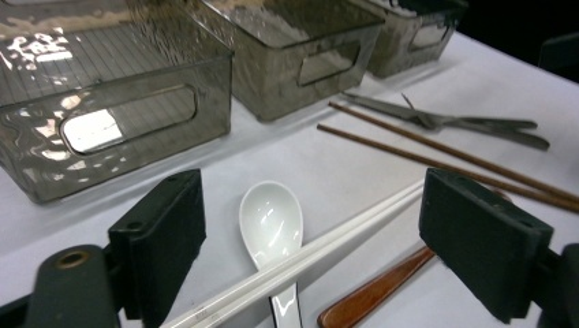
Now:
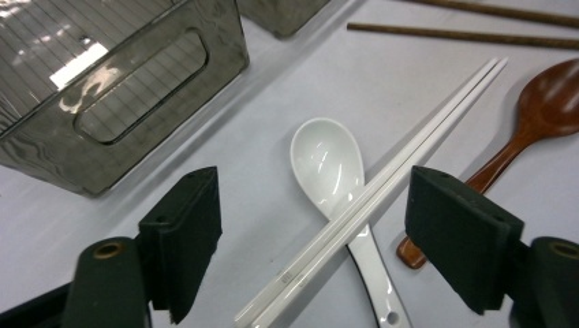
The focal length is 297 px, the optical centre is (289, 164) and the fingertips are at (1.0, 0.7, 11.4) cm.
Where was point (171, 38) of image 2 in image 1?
[170, 88]
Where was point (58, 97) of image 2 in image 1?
[61, 95]
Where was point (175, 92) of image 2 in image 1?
[155, 132]
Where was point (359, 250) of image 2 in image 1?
[281, 308]
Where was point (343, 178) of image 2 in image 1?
[282, 232]
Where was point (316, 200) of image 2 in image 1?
[252, 251]
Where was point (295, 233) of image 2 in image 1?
[224, 281]
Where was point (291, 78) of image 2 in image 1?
[261, 152]
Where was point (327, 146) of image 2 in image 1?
[274, 205]
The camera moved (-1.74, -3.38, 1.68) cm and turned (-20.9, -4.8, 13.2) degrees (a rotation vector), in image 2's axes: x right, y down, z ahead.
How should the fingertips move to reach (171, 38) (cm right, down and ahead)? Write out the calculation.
Match in image 1: (170, 88)
Lens distortion: small
Without the rotation = (170, 88) rotated by (20.9, 4.8, -13.2) degrees = (153, -6)
Shift in y = -6 - 38 = -44 px
Pixels from centre = -6 - 164 = -170 px
Depth = (focal length * move down - pixels from centre * move ahead) / shift = (297 * (-3.38) - (-170) * 1.68) / (-44) = (-1003.86 - (-285.6)) / (-44) = -718.26 / (-44) = 16.3 cm
Right of the camera = (x - centre x) * depth / focal length = (171 - 289) * 16.3 / 297 = -6.5 cm
Down from the camera = (y - centre y) * depth / focal length = (38 - 164) * 16.3 / 297 = -6.9 cm
From the fingertips = (right, down, depth) - fingertips = (-6.5, -6.9, 16.3) - (1.0, 0.7, 11.4) = (-7.5, -7.6, 4.9) cm
Would closing now pinch that exact spot? no
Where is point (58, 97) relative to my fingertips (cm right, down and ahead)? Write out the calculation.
Match in image 1: (61, 95)
Lens distortion: small
Without the rotation = (61, 95) rotated by (20.9, 4.8, -13.2) degrees = (50, 34)
Shift in y = 34 - 97 = -63 px
Pixels from centre = 34 - 164 = -130 px
Depth = (focal length * move down - pixels from centre * move ahead) / shift = (297 * (-3.38) - (-130) * 1.68) / (-63) = (-1003.86 - (-218.4)) / (-63) = -785.46 / (-63) = 12.5 cm
Right of the camera: about -9.9 cm
Down from the camera: about -2.8 cm
From the fingertips = (right, down, depth) - fingertips = (-9.9, -2.8, 12.5) - (1.0, 0.7, 11.4) = (-10.9, -3.5, 1.1) cm
Would closing now pinch that exact spot? no
